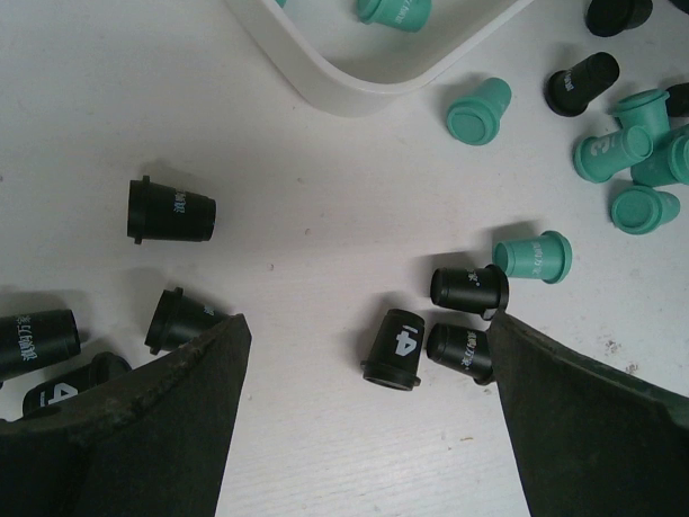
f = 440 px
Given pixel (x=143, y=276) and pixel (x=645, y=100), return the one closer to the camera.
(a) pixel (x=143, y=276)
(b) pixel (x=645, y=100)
(a) pixel (x=143, y=276)
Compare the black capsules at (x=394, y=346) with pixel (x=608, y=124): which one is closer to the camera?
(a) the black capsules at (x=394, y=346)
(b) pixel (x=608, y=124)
(a) the black capsules at (x=394, y=346)
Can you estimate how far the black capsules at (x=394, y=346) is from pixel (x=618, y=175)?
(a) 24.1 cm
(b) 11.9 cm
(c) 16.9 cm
(a) 24.1 cm
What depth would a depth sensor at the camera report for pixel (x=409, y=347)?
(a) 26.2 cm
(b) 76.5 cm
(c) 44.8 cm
(a) 26.2 cm
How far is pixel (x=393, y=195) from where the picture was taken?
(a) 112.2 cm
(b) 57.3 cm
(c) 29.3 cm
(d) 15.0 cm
(c) 29.3 cm
